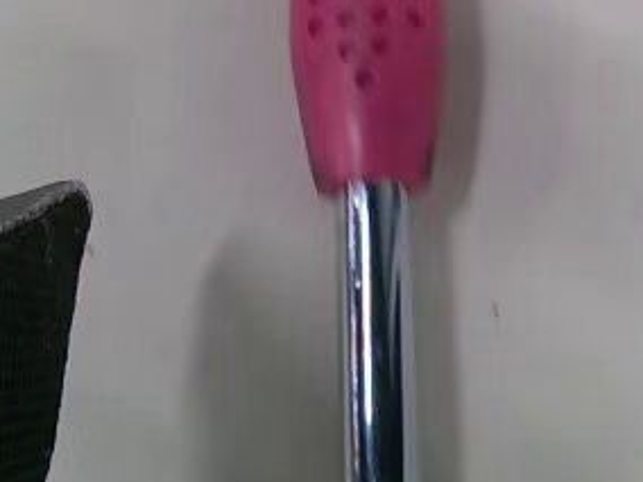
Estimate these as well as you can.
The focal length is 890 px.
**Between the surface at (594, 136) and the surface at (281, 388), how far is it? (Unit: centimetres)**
I'd say 5.2 centimeters.

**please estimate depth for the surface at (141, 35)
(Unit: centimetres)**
Around 12.3 centimeters.

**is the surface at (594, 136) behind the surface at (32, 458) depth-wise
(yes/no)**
Yes

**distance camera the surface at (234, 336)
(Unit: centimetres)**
Approximately 11.4 centimeters.

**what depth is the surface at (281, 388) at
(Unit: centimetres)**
Roughly 11.3 centimeters.

